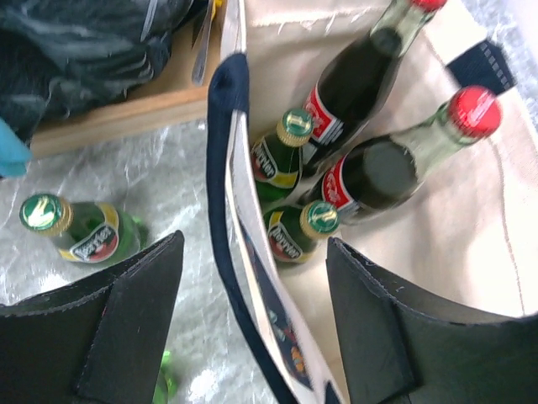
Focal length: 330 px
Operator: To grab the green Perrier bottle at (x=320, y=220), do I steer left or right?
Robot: right
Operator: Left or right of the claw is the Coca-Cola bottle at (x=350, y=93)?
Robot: right
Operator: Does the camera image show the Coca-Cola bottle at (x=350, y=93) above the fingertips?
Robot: yes
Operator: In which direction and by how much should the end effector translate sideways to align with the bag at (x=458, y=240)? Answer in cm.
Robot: 15.5 cm to the right
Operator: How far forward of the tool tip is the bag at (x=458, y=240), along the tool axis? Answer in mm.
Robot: 63 mm
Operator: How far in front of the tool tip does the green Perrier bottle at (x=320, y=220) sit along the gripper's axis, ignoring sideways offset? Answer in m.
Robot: 0.062 m
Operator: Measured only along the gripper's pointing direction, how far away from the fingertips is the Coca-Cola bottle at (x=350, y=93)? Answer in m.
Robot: 0.153 m
